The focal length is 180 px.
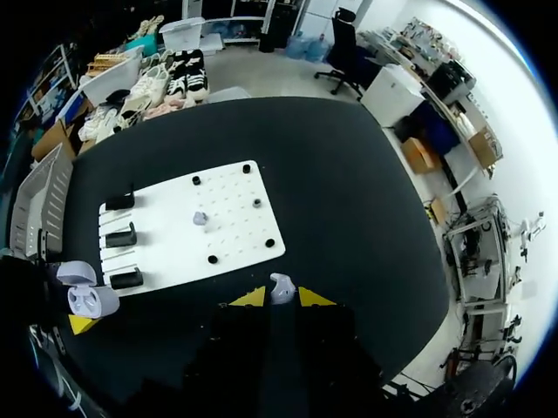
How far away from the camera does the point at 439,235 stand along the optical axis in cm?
142.4

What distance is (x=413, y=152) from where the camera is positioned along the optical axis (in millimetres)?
1526

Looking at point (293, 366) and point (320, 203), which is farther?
point (320, 203)

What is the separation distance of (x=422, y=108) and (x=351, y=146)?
2.318 meters

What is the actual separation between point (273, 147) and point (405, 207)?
1.042ft

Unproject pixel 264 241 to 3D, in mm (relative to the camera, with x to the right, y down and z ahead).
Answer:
(-25, 32, 253)

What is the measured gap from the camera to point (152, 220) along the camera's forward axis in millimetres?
223

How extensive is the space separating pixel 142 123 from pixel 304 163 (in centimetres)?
36.9

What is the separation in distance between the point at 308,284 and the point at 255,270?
7.9 centimetres

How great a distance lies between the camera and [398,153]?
1632 mm

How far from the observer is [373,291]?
0.900 ft

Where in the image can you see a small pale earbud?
(282, 288)

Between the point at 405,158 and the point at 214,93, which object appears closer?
the point at 214,93

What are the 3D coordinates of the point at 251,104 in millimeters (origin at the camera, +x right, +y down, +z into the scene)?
(-69, -255, 348)

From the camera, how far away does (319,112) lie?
0.385 meters

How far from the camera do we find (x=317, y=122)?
370 mm

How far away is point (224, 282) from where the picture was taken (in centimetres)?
23.1

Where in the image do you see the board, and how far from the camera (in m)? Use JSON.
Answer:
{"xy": [227, 209], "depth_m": 0.255}

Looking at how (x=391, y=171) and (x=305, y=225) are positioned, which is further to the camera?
(x=391, y=171)
